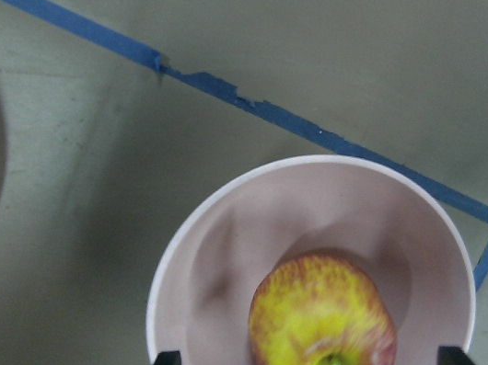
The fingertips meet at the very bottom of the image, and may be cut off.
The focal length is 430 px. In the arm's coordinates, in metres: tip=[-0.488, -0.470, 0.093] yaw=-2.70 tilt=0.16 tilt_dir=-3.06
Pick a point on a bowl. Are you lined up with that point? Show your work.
Bowl: at (351, 206)
Spot straight below the gripper: (288, 320)
Error right in the picture ≈ 0.046 m
Error up in the picture ≈ 0.044 m
Picture right, in the arm's axes = (cos(yaw), sin(yaw)) = (cos(-2.70), sin(-2.70)) = (-0.904, -0.427)
Picture up, in the arm's axes = (-sin(yaw), cos(yaw)) = (0.427, -0.904)
Move = error right × picture right + error up × picture up = 0.046 × (-0.904, -0.427) + 0.044 × (0.427, -0.904) = (-0.023, -0.059) m
New position = tip + move = (-0.488, -0.470) + (-0.023, -0.059) = (-0.511, -0.529) m
Distance to move = √((-0.023)² + (-0.059)²) = 0.063 m
Lined up (within 0.02 m)? 0.063 ≥ 0.02, so no
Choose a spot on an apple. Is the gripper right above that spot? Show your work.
Apple: at (322, 336)
Spot straight below the gripper: (288, 320)
Error right in the picture ≈ 0.015 m
Error up in the picture ≈ -0.007 m
Picture right, in the arm's axes = (cos(yaw), sin(yaw)) = (cos(-2.70), sin(-2.70)) = (-0.904, -0.427)
Picture up, in the arm's axes = (-sin(yaw), cos(yaw)) = (0.427, -0.904)
Move = error right × picture right + error up × picture up = 0.015 × (-0.904, -0.427) + (-0.007) × (0.427, -0.904) = (-0.017, 0.000) m
New position = tip + move = (-0.488, -0.470) + (-0.017, 0.000) = (-0.505, -0.470) m
Distance to move = √((-0.017)² + 0.000²) = 0.017 m
Lined up (within 0.02 m)? 0.017 < 0.02, so yes
